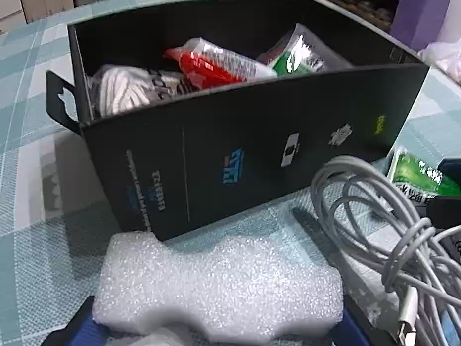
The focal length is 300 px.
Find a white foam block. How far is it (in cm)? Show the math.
Position in the image: (222, 287)
Opposite edges: (215, 342), (225, 238)
Size in the image = √((225 - 215)² + (342 - 238)²) = 104 px
Real size ≈ 3.9 cm
Distance = focal length × real size / size in the image = 300 × 3.9 / 104 = 11.2 cm
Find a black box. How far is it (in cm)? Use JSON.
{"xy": [272, 164], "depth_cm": 13.2}
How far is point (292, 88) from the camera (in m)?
0.102
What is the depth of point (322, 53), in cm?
16.5
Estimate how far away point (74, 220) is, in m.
0.147
